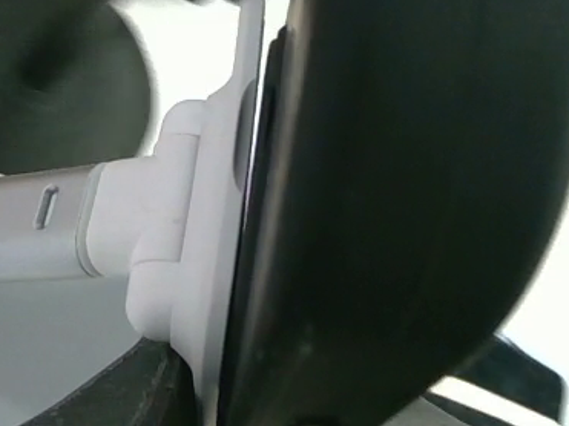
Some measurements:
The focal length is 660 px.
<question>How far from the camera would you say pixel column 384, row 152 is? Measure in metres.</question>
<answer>Estimated at 0.043 metres.</answer>
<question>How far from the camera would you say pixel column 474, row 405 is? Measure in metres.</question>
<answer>Estimated at 0.374 metres.</answer>
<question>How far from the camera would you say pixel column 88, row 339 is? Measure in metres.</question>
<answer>Estimated at 0.167 metres.</answer>
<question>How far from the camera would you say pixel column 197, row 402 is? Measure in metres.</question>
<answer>Estimated at 0.104 metres.</answer>
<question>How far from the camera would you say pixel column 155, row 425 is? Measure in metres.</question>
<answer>Estimated at 0.079 metres.</answer>
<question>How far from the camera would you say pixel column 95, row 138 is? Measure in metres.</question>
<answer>Estimated at 0.282 metres.</answer>
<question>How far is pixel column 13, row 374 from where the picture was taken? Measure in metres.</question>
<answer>The depth is 0.158 metres.</answer>
